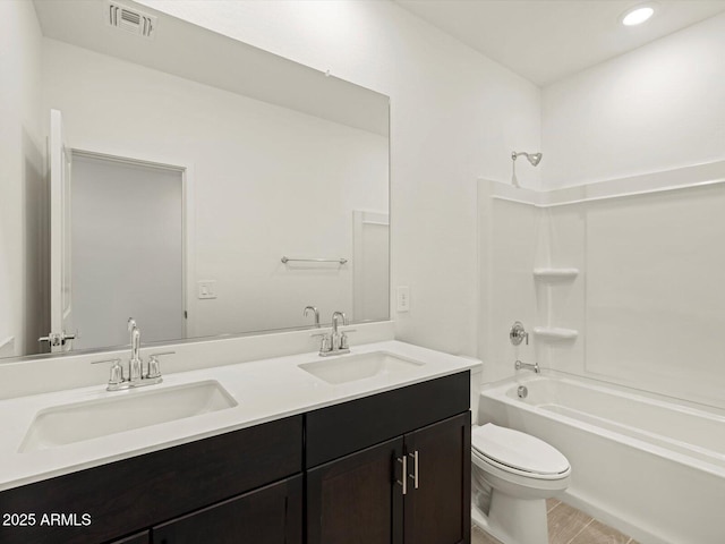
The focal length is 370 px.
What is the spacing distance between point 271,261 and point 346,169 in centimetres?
59

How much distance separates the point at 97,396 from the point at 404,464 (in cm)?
96

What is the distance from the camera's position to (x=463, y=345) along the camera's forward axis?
89.0 inches

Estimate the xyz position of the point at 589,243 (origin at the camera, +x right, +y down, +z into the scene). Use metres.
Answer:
(1.56, -0.20, 2.55)

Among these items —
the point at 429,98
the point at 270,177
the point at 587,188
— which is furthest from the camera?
the point at 587,188

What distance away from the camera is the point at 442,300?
7.06ft

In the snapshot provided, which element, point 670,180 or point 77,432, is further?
point 670,180

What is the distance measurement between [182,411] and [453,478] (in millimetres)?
1012

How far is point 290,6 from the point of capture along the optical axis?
1.60 meters

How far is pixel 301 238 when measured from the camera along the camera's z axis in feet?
5.50

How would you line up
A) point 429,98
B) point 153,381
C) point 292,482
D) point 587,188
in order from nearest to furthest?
point 292,482, point 153,381, point 429,98, point 587,188

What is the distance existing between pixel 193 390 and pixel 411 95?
1767mm

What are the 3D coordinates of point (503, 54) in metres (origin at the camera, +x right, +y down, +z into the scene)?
(0.91, -1.40, 2.39)

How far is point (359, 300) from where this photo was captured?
1830 millimetres

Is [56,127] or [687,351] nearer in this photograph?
[56,127]

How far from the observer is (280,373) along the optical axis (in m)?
1.32

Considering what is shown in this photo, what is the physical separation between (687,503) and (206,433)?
2.01 m

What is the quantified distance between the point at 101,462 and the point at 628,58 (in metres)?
3.26

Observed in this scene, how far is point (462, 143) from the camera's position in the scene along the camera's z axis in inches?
88.8

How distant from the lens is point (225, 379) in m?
1.24

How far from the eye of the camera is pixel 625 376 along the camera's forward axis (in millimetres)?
2371

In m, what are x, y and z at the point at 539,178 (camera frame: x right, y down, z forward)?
(1.35, -0.71, 2.83)

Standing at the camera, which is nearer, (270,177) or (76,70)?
(76,70)
